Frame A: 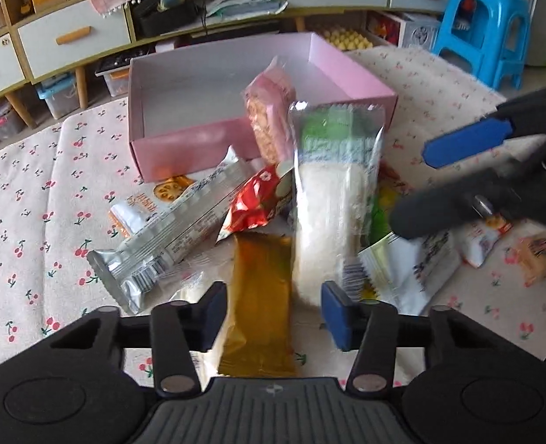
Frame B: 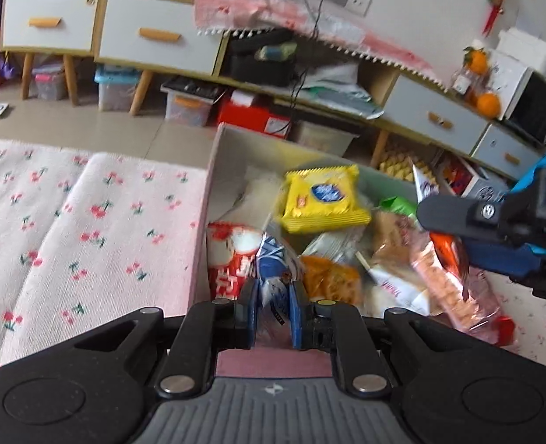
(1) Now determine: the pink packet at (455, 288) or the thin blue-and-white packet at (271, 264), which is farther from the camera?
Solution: The pink packet
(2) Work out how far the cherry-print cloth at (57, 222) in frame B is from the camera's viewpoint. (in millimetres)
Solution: Approx. 193 mm
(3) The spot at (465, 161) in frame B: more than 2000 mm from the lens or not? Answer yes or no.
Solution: No
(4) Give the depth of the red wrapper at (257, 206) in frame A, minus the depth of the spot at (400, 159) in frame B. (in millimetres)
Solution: -1059 mm
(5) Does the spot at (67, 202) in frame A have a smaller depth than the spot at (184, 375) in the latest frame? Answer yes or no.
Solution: No
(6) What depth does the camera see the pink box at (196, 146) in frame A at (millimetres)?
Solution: Approx. 251 mm
